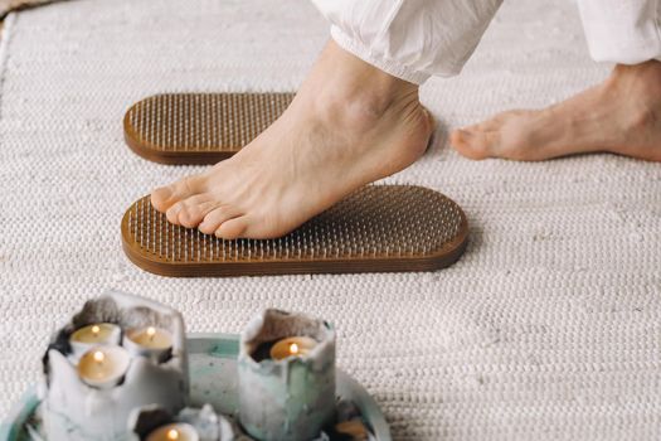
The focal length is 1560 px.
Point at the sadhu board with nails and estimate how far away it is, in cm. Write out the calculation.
Location: (314, 243)
Edges: (125, 251), (467, 228)
Size in pixels = sqrt((467 - 125)^2 + (251 - 228)^2) = 343 px
Actual size: about 29.3 cm
Distance = focal length * actual size / size in pixels = 1560 * 29.3 / 343 = 133.3 cm
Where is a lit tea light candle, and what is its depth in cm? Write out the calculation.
Location: (103, 366)
Edges: (78, 374), (130, 357)
Size in pixels = sqrt((130 - 78)^2 + (374 - 357)^2) = 55 px
Actual size: about 3.6 cm
Distance = focal length * actual size / size in pixels = 1560 * 3.6 / 55 = 102.1 cm
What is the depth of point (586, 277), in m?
1.321
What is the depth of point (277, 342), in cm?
107.8
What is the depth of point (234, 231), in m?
1.310
